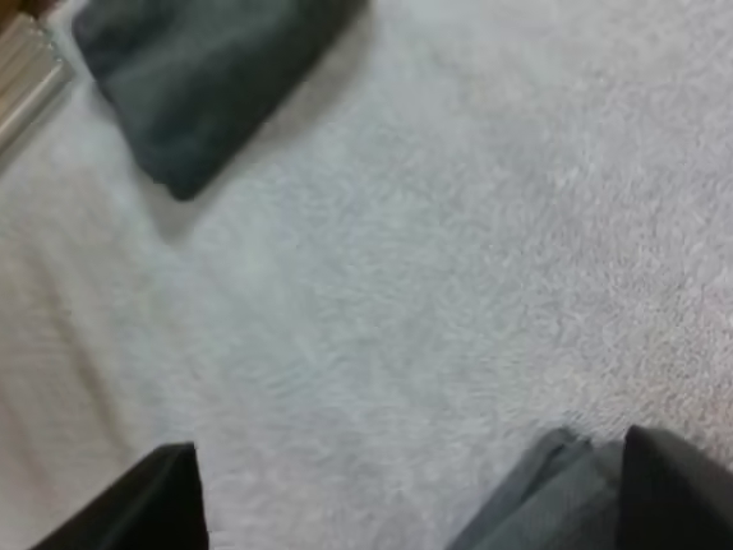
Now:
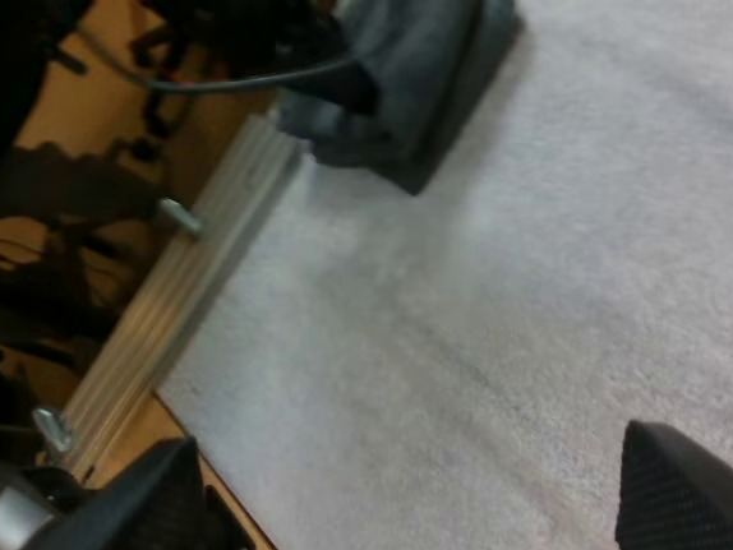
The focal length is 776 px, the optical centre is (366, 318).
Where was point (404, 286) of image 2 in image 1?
[137, 327]
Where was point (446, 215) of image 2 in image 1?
[211, 244]
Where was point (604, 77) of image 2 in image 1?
[444, 119]
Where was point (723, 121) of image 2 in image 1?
[565, 245]
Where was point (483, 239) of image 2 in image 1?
[243, 298]
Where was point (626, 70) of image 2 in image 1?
[471, 120]
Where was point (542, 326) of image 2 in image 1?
[276, 454]
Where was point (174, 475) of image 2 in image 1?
on the gripper
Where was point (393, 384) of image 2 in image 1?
[89, 464]
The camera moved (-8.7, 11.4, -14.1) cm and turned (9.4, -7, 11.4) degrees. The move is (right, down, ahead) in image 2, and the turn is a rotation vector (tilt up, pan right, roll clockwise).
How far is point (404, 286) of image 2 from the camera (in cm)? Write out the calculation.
In image 1: (137, 327)
Lens distortion: small
With the camera's turn undone = (137, 327) rotated by (-9.4, 7, -11.4) degrees = (252, 489)
Shift in y = 489 − 286 = 203 px
Pixels from centre = 489 − 318 = 171 px
Depth = (focal length × move down − pixels from centre × move ahead) ÷ shift = (776 × 11.4 − 171 × (-14.1)) ÷ 203 = (8846.4 − (-2411.1)) ÷ 203 = 11257.5 ÷ 203 = 55.5 cm
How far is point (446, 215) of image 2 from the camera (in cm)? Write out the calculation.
In image 1: (211, 244)
Lens distortion: small
With the camera's turn undone = (211, 244) rotated by (-9.4, 7, -11.4) degrees = (308, 393)
Shift in y = 393 − 215 = 178 px
Pixels from centre = 393 − 318 = 75 px
Depth = (focal length × move down − pixels from centre × move ahead) ÷ shift = (776 × 11.4 − 75 × (-14.1)) ÷ 178 = (8846.4 − (-1057.5)) ÷ 178 = 9903.9 ÷ 178 = 55.6 cm
